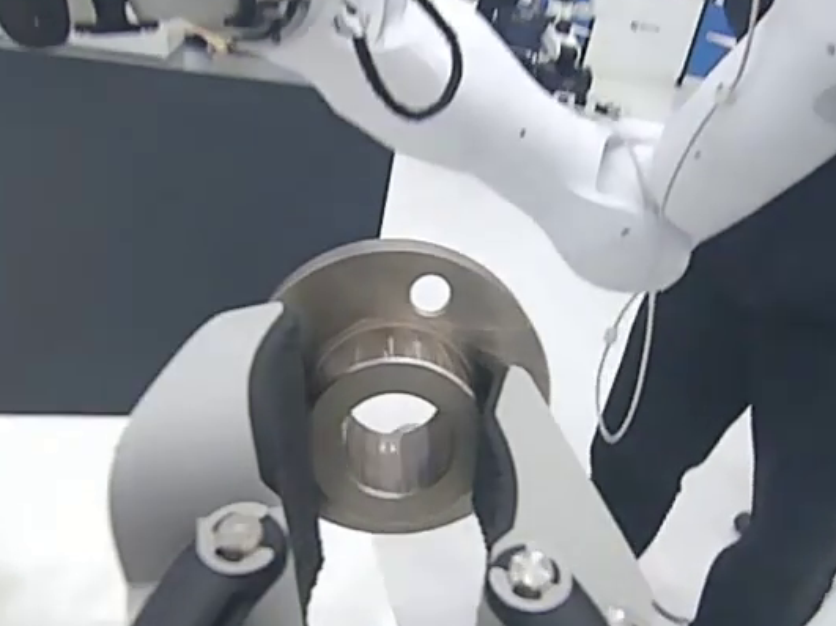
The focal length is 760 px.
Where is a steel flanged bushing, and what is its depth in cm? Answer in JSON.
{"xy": [413, 335], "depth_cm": 13.6}
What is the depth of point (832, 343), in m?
0.75
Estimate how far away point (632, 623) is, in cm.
8.6
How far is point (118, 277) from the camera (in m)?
1.18
